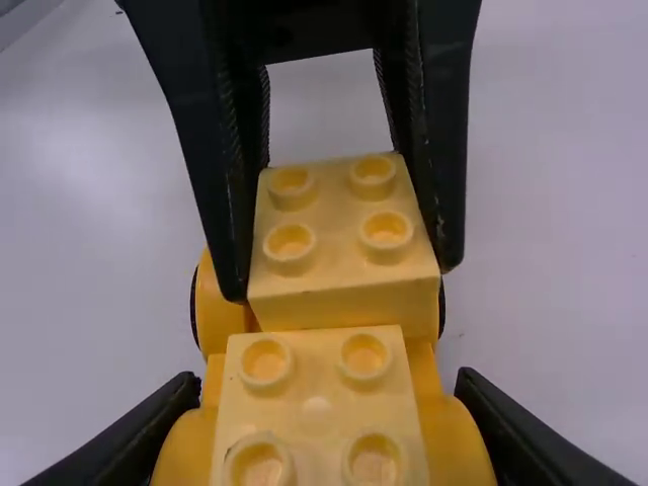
**Please find the distance between the studded yellow block located at (x=318, y=409) and the gripper's fingertips. Use mm.**
35

